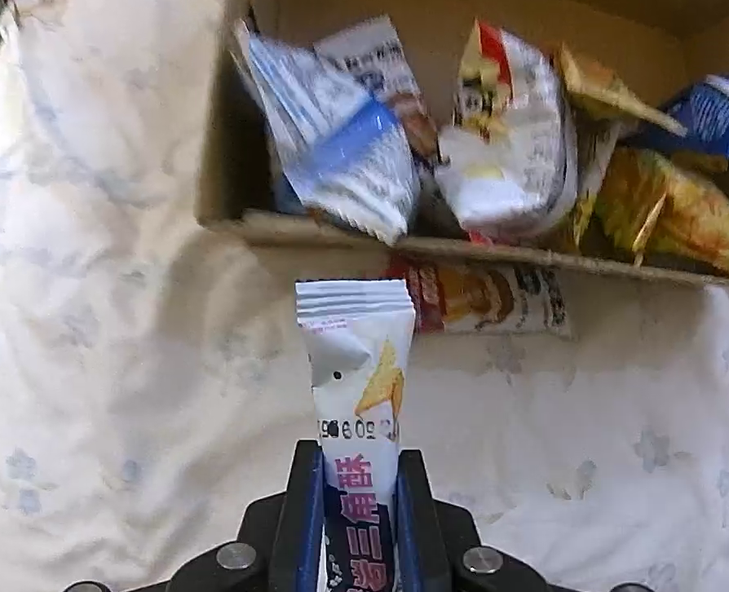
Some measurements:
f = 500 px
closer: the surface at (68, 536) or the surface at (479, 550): the surface at (479, 550)
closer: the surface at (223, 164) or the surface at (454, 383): the surface at (223, 164)
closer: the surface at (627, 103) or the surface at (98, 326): the surface at (627, 103)
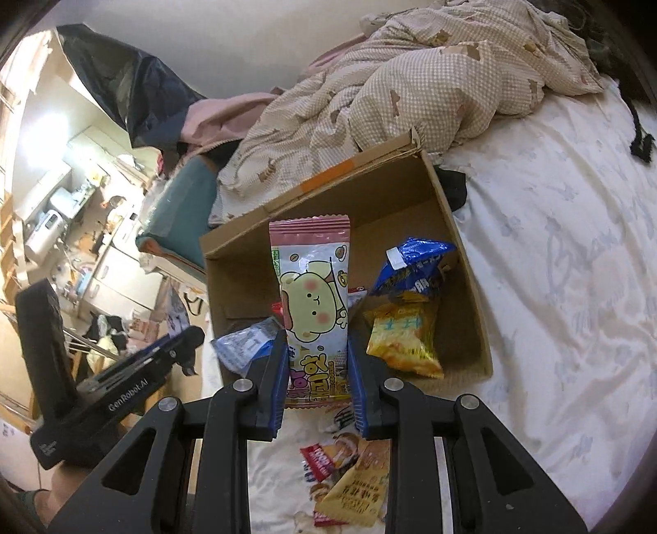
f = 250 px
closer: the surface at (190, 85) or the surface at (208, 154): the surface at (208, 154)
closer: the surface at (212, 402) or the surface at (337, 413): the surface at (212, 402)
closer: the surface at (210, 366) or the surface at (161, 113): the surface at (210, 366)
